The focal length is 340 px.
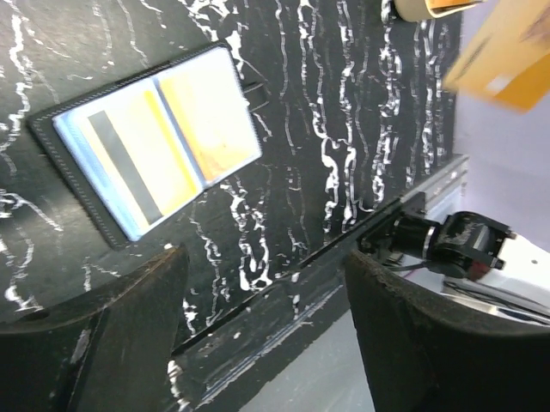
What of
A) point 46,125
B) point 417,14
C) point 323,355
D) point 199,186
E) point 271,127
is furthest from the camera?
point 323,355

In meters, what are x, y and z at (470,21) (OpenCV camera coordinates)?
(0.352, -0.326, 0.581)

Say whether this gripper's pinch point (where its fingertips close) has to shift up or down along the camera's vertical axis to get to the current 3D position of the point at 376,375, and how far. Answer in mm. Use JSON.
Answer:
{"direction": "down", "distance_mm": 32}

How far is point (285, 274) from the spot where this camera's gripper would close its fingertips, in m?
0.243

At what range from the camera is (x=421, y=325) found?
0.238 ft

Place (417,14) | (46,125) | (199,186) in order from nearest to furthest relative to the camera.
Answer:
1. (46,125)
2. (199,186)
3. (417,14)

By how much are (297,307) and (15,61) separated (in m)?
0.356

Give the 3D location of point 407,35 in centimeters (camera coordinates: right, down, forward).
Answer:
(19.0, -23.6, 45.6)

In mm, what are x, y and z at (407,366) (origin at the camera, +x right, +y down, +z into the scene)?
(33, 38, 80)

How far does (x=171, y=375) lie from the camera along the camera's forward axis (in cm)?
30.7

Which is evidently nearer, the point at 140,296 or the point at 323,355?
the point at 140,296

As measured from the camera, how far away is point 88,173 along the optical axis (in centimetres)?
21.4

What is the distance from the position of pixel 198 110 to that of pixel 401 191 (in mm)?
394

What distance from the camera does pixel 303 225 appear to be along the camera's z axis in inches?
15.29

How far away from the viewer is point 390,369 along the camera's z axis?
0.091m

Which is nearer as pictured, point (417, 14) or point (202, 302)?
point (202, 302)

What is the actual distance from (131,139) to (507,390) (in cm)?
23.1

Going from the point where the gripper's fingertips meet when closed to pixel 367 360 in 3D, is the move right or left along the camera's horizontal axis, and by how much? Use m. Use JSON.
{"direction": "right", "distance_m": 0.035}

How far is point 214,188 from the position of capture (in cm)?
29.4

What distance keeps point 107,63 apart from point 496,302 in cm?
78.8

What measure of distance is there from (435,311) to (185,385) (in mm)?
308

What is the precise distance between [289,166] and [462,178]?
53.2 centimetres

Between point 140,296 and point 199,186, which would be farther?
point 199,186

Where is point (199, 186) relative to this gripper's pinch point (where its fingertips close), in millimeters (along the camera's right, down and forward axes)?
(-54, -36, 123)

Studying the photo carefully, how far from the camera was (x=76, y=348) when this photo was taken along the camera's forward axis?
66 millimetres

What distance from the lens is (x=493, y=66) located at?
0.182 meters

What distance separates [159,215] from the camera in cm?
25.2
